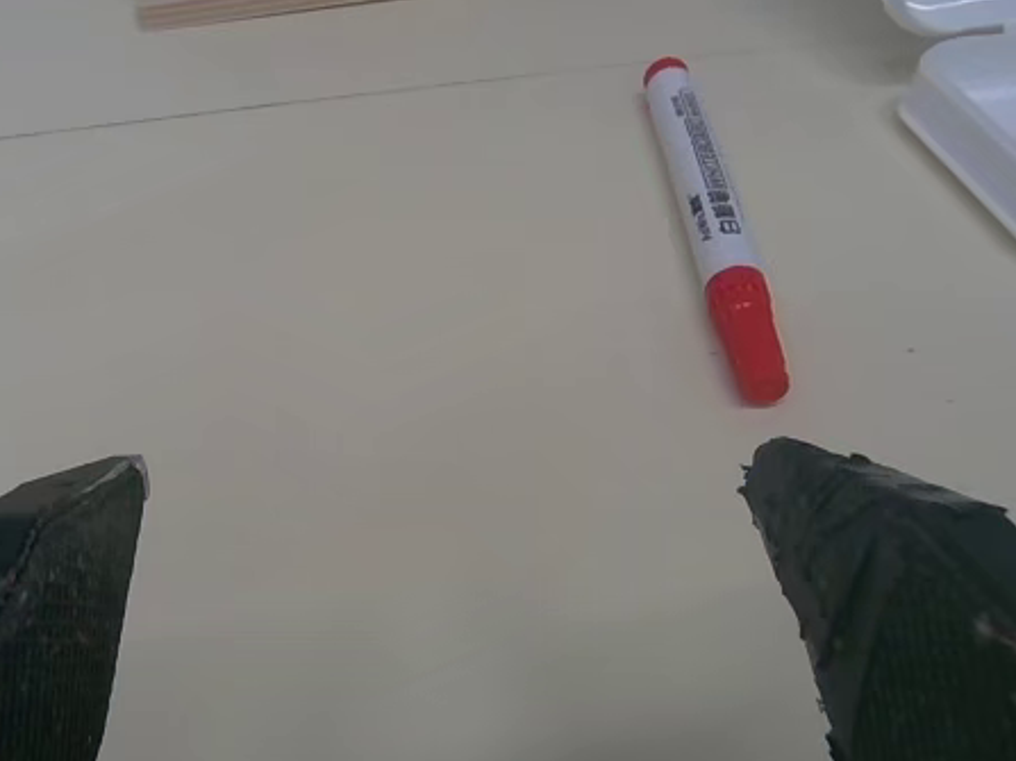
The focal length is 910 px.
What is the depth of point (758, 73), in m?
0.28
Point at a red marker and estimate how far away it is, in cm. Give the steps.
Position in the image: (735, 287)
Endpoints: (690, 239), (744, 223)
Size in the image = √((744 − 690)² + (239 − 223)²) = 56 px
Physical size ≈ 1.3 cm
Distance = focal length × physical size ÷ size in the image = 910 × 1.3 ÷ 56 = 21.1 cm
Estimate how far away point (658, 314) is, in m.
0.22
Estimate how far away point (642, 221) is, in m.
0.24
